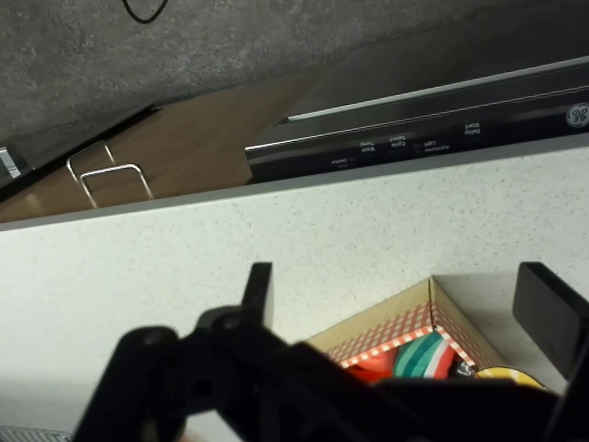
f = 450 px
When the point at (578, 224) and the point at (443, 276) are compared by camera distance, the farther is the point at (443, 276).
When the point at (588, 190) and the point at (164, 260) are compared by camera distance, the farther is the point at (164, 260).
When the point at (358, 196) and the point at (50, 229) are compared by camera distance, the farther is the point at (50, 229).
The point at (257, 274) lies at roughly fifteen centimetres from the camera.
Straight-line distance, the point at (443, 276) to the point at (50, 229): forty-six centimetres.
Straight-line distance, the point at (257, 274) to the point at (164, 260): forty-one centimetres.
